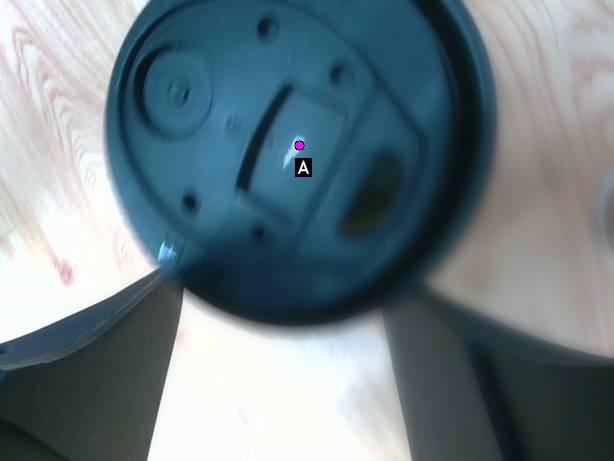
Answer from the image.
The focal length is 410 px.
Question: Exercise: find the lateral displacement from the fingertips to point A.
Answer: right: 4 mm

